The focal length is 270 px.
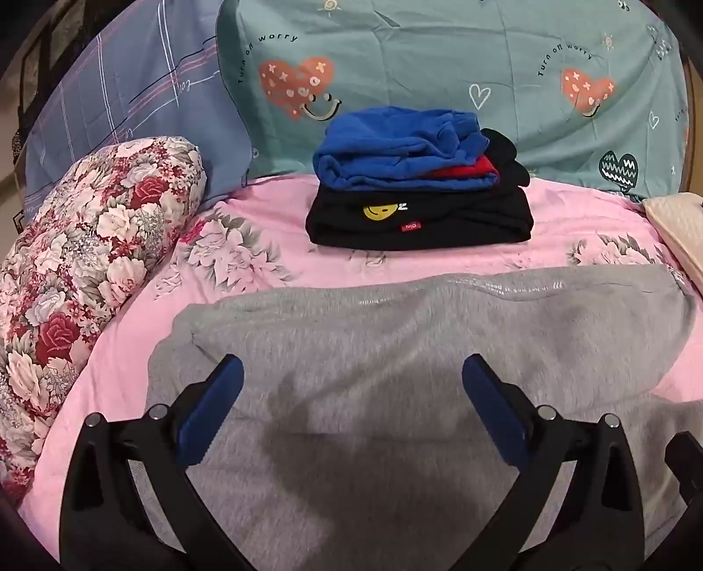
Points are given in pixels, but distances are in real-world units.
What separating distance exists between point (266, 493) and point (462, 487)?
0.12 metres

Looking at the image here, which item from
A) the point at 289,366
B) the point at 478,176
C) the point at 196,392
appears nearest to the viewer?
the point at 196,392

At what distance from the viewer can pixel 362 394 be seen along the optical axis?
160mm

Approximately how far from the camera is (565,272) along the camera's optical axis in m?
0.23

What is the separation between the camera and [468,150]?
25.5 cm

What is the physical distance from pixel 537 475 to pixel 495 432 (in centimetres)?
3.2

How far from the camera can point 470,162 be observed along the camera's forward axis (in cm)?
25.2

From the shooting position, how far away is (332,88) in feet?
1.29

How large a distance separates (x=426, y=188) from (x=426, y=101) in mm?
258

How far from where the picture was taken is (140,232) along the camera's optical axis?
312 mm

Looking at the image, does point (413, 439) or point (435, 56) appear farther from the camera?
point (435, 56)

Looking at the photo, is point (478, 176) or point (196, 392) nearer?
point (196, 392)

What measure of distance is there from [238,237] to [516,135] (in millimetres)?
510

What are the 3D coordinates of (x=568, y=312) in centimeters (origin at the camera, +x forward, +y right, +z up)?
(18.1, 19.2, -2.9)

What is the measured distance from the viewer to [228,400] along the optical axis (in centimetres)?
8.9

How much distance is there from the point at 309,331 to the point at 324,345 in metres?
0.02

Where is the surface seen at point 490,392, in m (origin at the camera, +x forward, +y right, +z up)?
(0.082, 0.050, -0.041)

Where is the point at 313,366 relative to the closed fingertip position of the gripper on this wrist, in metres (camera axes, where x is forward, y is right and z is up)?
(0.031, -0.024, -0.020)

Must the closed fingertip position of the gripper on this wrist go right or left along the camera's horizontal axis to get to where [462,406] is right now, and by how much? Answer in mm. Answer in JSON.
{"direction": "right", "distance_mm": 68}

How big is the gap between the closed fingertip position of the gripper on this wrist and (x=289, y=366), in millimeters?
56

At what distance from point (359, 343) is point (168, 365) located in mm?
152

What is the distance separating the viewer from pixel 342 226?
283 mm

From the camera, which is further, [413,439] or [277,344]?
[277,344]

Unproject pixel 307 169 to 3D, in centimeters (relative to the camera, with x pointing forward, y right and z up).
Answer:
(52.8, -9.3, 23.0)

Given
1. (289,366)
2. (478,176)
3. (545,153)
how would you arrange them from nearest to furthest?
(289,366) → (478,176) → (545,153)

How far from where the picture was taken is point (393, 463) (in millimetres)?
139

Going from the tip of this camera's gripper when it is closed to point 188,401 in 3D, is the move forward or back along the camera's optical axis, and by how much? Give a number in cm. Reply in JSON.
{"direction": "back", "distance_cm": 6.0}
